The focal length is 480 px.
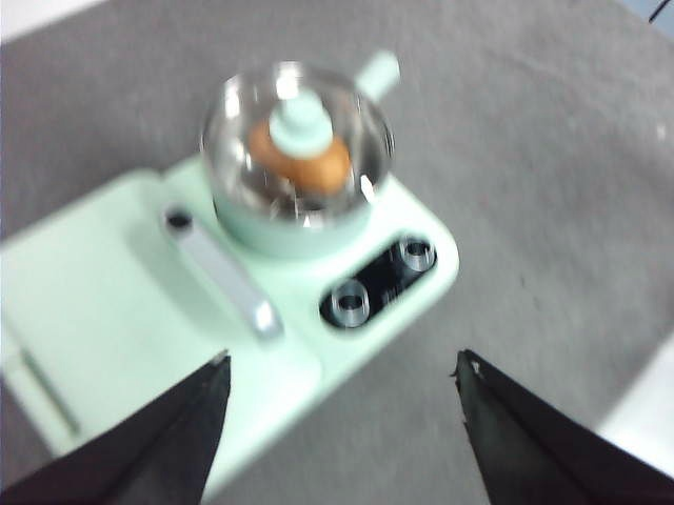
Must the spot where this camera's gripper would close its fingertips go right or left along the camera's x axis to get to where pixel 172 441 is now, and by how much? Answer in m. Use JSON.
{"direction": "left", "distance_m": 0.033}

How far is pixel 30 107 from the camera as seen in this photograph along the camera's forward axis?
0.542 metres

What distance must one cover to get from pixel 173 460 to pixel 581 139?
2.176 ft

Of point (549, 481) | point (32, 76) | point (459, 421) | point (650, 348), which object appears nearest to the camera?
point (549, 481)

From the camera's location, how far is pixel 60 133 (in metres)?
0.533

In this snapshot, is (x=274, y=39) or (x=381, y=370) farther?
(x=274, y=39)

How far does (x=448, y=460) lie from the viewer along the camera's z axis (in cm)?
44.2

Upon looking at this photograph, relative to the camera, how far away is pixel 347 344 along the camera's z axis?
1.364ft

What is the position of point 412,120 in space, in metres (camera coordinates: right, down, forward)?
(0.085, -0.168, 0.605)

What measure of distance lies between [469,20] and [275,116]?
1.502 ft

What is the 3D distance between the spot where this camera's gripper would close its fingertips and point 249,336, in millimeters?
268

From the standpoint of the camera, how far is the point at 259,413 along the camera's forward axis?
1.168 feet

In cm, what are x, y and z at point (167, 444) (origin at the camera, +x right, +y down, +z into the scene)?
(-3.2, 3.5, 8.8)

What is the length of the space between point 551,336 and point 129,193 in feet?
1.435

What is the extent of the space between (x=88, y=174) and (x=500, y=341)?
470mm

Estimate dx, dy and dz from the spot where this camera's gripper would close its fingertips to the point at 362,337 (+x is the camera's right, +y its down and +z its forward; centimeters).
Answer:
(1.5, 4.5, 29.7)

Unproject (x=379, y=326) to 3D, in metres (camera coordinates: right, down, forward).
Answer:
(0.031, 0.066, 0.426)

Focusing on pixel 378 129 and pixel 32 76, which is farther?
pixel 32 76

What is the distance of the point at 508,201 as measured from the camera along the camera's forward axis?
57.2 cm

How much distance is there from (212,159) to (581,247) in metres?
0.425

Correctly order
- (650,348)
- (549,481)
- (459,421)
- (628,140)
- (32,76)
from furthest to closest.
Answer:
1. (628,140)
2. (32,76)
3. (650,348)
4. (459,421)
5. (549,481)

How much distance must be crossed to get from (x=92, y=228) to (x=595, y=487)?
41.5cm

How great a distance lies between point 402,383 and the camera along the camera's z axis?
46.6cm

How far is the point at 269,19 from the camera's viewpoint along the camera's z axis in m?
0.646

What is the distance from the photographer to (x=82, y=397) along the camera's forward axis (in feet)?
1.136

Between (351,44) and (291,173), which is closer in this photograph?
(291,173)

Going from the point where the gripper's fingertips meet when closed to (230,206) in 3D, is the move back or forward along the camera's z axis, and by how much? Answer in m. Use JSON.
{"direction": "forward", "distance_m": 0.258}
